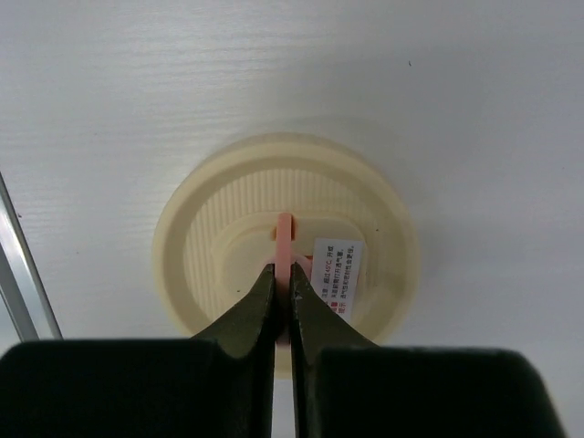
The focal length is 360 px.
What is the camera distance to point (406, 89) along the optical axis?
0.472 ft

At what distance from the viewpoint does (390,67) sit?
14.1 cm

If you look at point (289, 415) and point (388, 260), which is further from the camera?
point (289, 415)

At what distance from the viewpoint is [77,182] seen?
15.9cm

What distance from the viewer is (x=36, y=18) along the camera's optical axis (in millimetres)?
135

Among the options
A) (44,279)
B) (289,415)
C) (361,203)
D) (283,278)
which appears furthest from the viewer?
(289,415)

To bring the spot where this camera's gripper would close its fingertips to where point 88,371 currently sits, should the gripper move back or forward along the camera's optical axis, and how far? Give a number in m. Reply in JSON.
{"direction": "back", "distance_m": 0.117}

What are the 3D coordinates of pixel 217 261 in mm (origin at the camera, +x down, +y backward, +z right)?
(17, -156, -32)

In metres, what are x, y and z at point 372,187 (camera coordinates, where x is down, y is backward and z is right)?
(-0.014, -0.141, 0.032)

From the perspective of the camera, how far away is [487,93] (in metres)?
0.144

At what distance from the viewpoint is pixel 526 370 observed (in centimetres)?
3.3

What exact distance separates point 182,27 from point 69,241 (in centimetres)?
11.1

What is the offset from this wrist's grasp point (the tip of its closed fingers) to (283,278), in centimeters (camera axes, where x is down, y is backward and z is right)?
(0.0, 2.4, 0.1)

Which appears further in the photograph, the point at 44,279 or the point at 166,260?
the point at 44,279

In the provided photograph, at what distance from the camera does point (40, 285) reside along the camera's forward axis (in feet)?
0.585

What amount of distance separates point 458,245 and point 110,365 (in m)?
0.167

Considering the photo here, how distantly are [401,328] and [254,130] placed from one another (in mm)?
125

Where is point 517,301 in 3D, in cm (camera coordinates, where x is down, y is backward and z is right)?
(4.1, -18.0, 11.5)

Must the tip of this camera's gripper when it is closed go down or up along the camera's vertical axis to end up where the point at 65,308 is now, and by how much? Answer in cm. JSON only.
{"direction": "down", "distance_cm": 2.5}

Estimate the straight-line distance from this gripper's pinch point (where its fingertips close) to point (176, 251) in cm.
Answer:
4.7

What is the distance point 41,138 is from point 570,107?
0.223 m

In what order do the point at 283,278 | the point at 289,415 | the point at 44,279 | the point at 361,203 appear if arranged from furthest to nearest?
the point at 289,415
the point at 44,279
the point at 361,203
the point at 283,278

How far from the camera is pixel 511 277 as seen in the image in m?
0.175

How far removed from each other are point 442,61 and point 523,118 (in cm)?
4.3

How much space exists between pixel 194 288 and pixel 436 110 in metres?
0.129

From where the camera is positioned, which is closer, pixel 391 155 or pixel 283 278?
pixel 283 278

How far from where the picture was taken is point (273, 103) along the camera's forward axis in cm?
14.6
